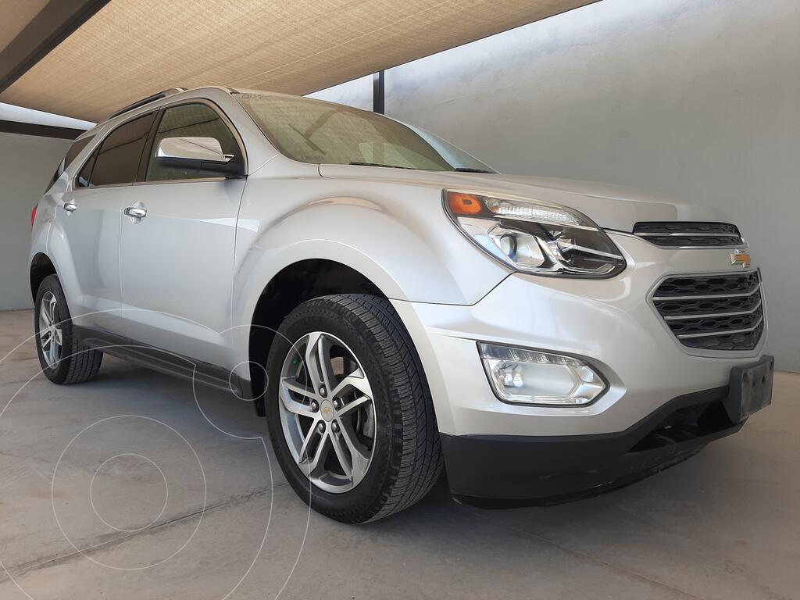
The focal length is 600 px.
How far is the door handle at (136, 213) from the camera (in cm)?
264.5
